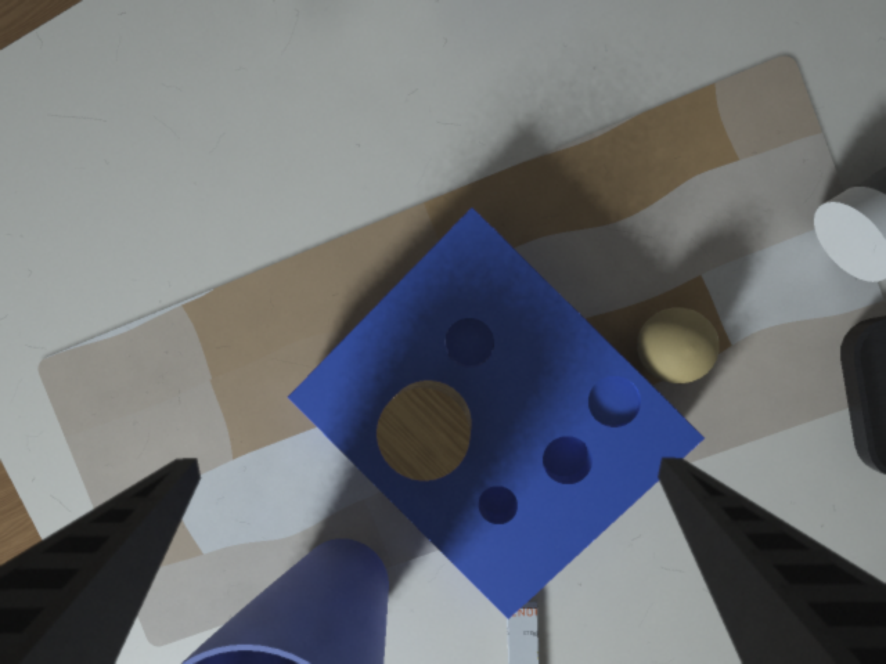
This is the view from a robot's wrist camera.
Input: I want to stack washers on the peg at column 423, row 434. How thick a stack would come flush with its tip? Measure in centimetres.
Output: 2.7
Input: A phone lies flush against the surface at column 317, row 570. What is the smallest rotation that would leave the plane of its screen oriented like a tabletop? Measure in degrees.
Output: 82
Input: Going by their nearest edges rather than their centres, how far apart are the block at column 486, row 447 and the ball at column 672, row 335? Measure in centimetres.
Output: 0.6
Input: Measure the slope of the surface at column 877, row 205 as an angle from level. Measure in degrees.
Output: 35
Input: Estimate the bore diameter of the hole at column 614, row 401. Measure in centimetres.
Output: 2.8
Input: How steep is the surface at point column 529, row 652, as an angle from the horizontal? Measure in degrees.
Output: 0
